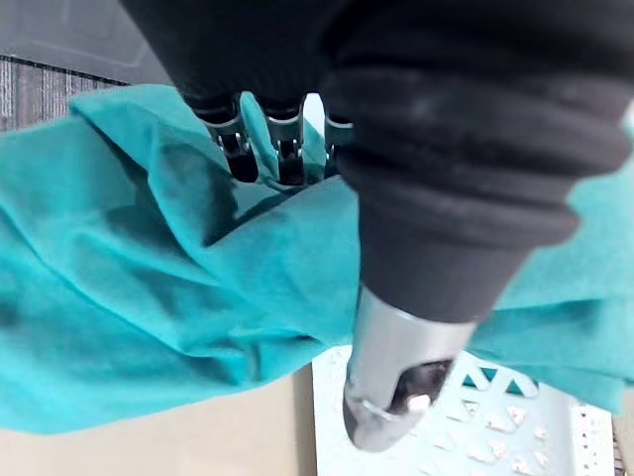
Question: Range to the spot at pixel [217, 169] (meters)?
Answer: 0.132 m.

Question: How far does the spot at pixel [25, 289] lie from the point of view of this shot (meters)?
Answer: 0.123 m.

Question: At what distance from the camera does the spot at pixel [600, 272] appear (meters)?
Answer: 0.090 m.

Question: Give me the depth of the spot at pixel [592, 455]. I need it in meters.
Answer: 0.180 m.

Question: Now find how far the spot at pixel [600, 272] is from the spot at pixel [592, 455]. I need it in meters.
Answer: 0.170 m.

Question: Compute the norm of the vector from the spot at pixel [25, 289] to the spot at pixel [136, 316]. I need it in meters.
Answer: 0.051 m.

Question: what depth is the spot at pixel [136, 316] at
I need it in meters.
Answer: 0.118 m.

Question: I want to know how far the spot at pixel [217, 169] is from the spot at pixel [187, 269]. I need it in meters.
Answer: 0.046 m.

